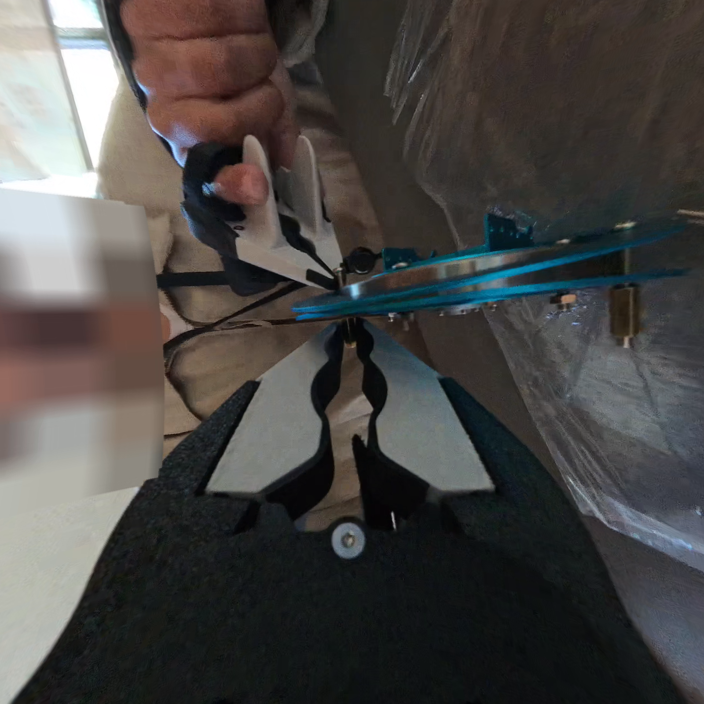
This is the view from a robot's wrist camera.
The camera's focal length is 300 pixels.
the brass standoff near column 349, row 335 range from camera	5.2 inches
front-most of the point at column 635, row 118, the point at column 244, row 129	the point at column 635, row 118
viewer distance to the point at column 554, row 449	6.4 inches
